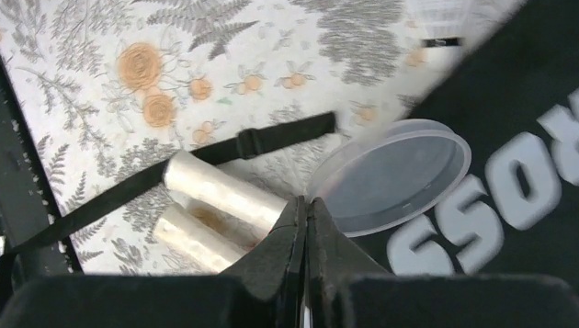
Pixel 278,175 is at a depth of 31.5 centimeters.
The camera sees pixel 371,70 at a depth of 30.3 centimeters.
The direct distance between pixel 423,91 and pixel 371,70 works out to 4.2 centimeters.
